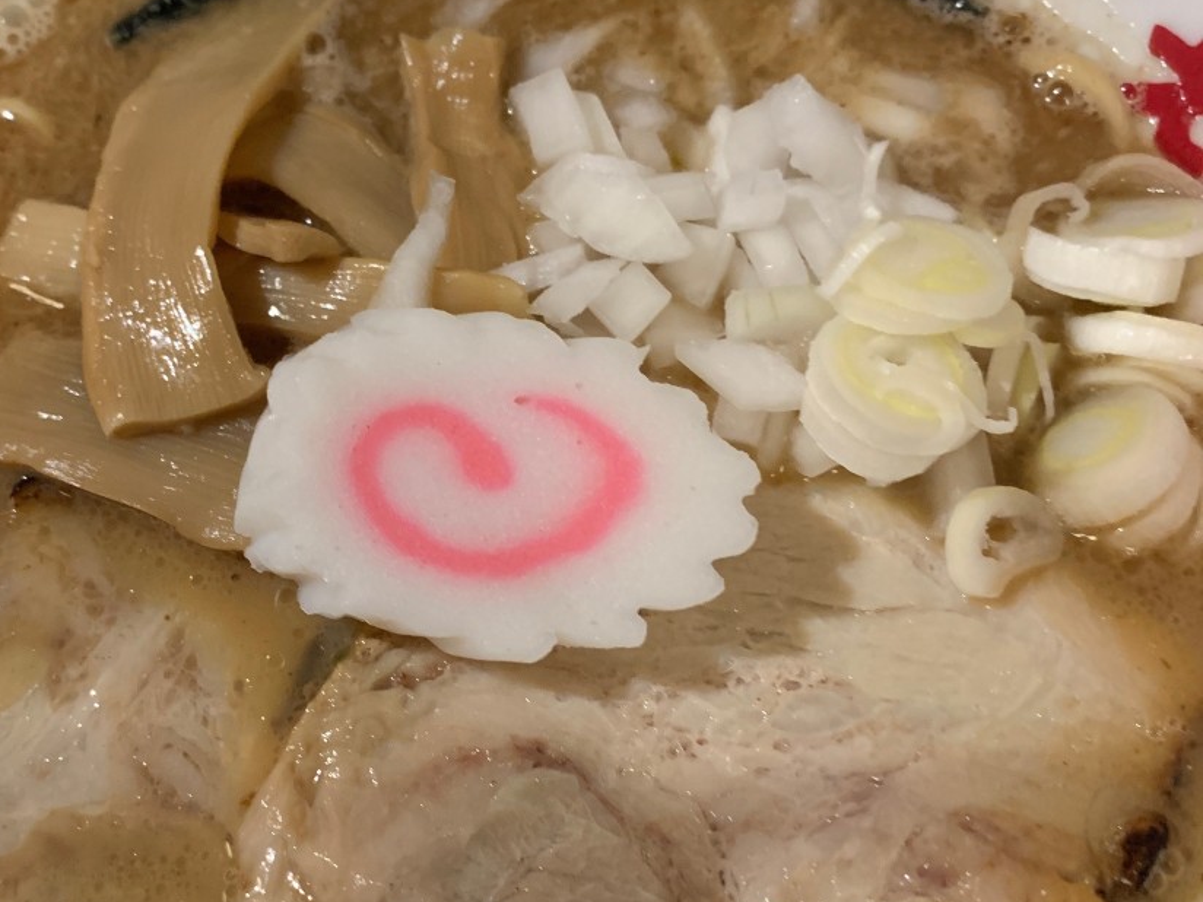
The chashu pork slice @ column 8, row 704 is how far from the camera?
206 millimeters or so.

Give me the direct distance from the point at column 974, row 737 to the chashu pork slice @ column 8, row 704.
I get 99 millimeters.

If I drew a straight line from the chopped white onion @ column 608, row 207 to the sliced green onion ring @ column 1111, row 456, how long would it be?
About 61 millimeters apart.

Of the point at column 613, row 53 and the sliced green onion ring @ column 1111, row 456, which lies nearer to the camera?
I'd say the sliced green onion ring @ column 1111, row 456.

